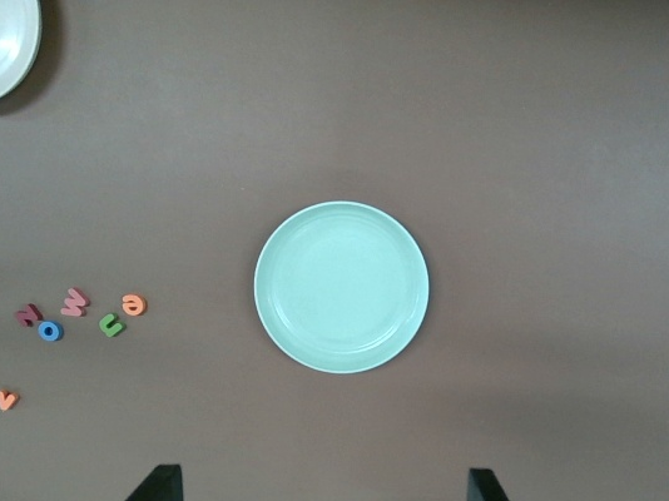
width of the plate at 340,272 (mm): 197
